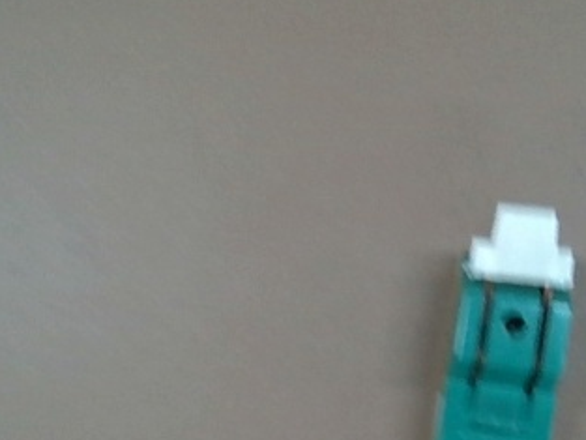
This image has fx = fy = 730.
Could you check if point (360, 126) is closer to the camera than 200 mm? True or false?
False
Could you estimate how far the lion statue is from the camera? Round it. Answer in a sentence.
This photo doesn't show any lion statue.
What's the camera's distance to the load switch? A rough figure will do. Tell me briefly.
269 mm, roughly.
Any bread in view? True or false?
False
